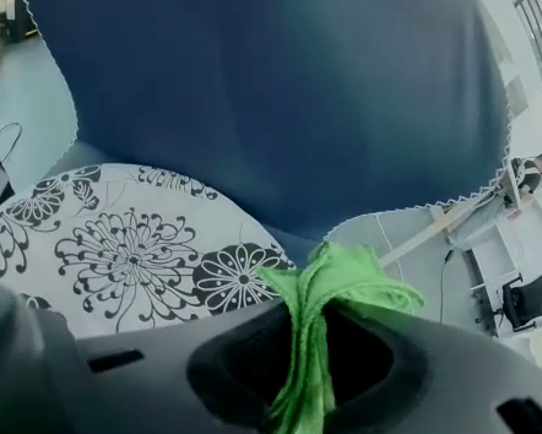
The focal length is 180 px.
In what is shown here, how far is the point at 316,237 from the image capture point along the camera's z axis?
0.765 feet

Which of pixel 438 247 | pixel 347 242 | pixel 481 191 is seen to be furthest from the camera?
pixel 438 247

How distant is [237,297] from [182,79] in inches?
7.39

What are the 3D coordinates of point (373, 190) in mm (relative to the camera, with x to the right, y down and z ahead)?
(100, -26, 162)

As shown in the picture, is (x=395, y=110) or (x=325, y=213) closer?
(x=395, y=110)

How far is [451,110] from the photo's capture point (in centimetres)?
8.1

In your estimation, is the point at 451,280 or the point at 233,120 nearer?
the point at 233,120

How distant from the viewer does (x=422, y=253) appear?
1061 mm

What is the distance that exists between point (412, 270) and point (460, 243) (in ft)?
4.240

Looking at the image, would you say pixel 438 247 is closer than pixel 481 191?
No

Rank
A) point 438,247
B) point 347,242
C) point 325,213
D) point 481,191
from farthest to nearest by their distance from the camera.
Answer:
1. point 438,247
2. point 347,242
3. point 325,213
4. point 481,191

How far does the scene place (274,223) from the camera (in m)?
0.215

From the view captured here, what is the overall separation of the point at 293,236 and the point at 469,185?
196 mm

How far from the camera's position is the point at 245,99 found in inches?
5.45

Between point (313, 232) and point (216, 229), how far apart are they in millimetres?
115

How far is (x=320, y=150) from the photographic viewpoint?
155mm

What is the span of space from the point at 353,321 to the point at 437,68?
0.178 metres

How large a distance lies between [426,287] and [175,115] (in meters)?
1.403

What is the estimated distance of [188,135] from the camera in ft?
0.510

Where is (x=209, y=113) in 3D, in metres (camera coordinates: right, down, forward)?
(-0.055, -0.085, 0.144)

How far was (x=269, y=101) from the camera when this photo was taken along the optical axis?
0.138 meters

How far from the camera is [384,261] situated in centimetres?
76.3

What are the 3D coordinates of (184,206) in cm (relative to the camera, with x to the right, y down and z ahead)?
(-8.5, -1.0, 17.9)
